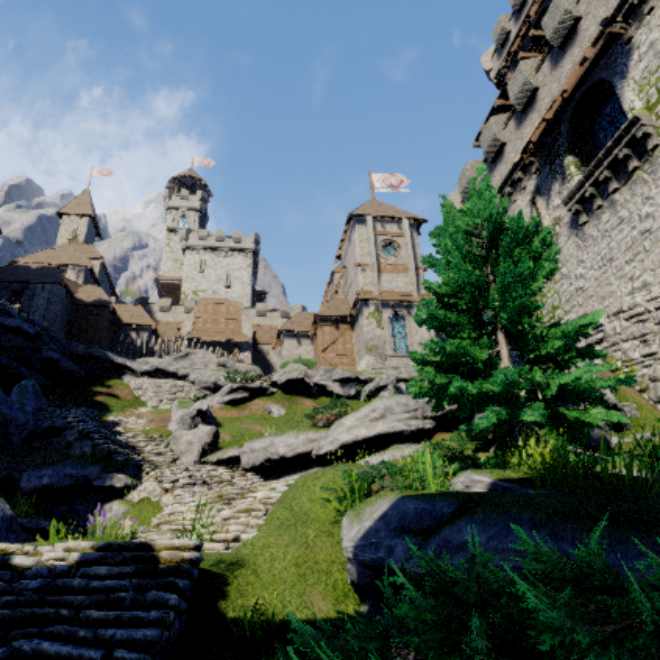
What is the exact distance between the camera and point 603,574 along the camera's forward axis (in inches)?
70.9

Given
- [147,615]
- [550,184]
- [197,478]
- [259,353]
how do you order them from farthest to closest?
1. [259,353]
2. [550,184]
3. [197,478]
4. [147,615]

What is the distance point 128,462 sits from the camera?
1658cm

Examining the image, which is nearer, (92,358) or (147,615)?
(147,615)

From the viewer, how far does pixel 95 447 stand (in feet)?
57.1

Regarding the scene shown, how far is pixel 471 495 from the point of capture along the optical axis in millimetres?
6043

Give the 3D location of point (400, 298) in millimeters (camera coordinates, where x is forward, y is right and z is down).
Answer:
(42272, 5727, -2551)

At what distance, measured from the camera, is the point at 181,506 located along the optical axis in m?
13.4

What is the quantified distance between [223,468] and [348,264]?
31.9 meters

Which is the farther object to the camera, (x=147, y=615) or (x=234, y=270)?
(x=234, y=270)

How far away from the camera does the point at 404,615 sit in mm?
3101

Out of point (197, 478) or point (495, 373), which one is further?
point (197, 478)

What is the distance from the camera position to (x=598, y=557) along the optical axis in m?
1.81

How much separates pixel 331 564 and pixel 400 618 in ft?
17.5

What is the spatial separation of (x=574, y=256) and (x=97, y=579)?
2018 centimetres

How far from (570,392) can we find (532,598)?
29.3ft

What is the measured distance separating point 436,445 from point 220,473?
11316mm

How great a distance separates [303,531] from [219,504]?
461 cm

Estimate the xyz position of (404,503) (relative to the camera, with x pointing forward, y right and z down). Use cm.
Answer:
(646, 95, 224)

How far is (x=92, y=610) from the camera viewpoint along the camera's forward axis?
548 centimetres

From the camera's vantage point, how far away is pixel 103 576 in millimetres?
6395

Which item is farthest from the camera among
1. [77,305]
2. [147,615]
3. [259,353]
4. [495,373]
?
[259,353]

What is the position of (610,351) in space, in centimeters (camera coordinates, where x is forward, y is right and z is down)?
(1746, 935, 76)
